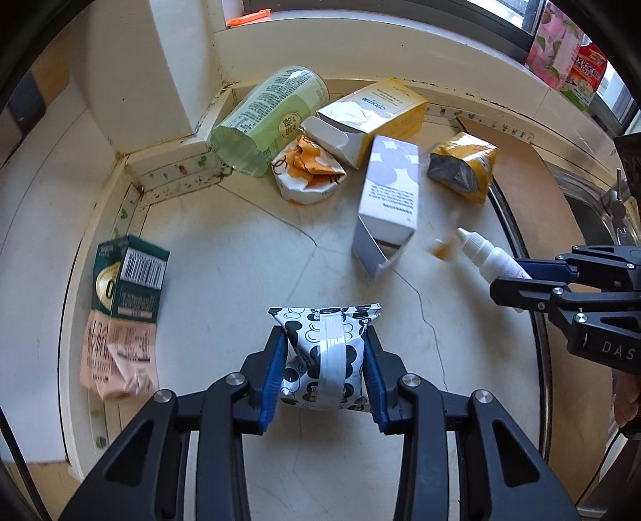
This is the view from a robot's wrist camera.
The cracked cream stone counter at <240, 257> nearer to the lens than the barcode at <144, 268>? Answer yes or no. no
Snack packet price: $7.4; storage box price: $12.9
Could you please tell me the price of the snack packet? $7.4
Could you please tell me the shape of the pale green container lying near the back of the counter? Cylindrical
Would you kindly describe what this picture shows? A gripper holds a black and white patterned packet over a cracked cream counter scattered with small boxes, wrappers and containers, with a sink off to the right.
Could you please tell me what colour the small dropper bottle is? White
